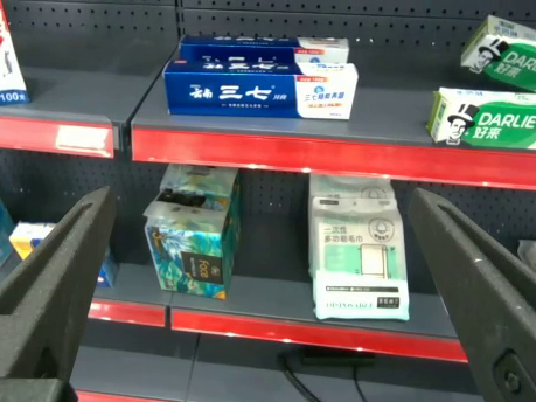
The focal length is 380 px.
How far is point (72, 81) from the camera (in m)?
0.550
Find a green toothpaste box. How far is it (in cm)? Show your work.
Location: (481, 118)
Edges: (517, 147), (520, 93)
Size in the image = sqrt((520 - 517)^2 + (147 - 93)^2) = 54 px
Actual size ≈ 5.8 cm
Distance from the camera = focal length * actual size / size in the image = 380 * 5.8 / 54 = 40.8 cm
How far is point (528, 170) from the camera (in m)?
0.433
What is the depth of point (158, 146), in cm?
46.7
